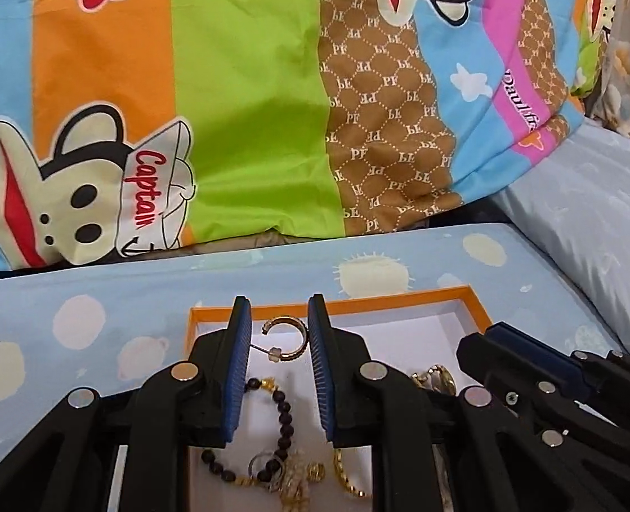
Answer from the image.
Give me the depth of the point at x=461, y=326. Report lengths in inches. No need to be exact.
10
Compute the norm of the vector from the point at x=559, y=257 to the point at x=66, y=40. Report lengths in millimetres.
530
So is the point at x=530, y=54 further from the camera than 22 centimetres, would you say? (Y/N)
Y
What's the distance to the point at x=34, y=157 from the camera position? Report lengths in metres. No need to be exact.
0.21
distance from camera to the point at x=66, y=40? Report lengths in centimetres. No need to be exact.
20
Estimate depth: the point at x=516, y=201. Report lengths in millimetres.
359
